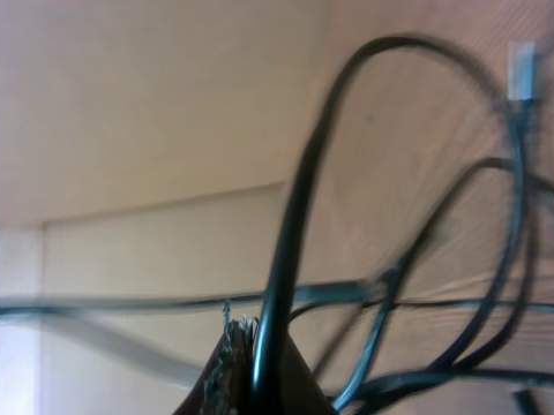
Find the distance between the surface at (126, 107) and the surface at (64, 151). 165 mm
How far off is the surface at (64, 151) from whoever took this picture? 649 mm
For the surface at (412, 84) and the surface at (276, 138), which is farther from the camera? the surface at (276, 138)
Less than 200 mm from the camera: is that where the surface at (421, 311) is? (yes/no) no
